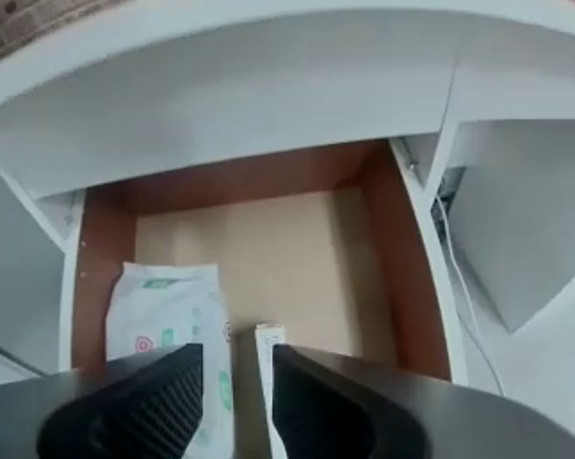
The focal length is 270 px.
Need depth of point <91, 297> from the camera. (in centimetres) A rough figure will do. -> The camera is 20 cm from point <91, 297>.
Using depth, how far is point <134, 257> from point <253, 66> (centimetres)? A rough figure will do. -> I get 27 cm.
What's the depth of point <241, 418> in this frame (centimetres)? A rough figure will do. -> It's roughly 24 cm from the lens.
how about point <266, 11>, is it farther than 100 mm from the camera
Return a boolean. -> false
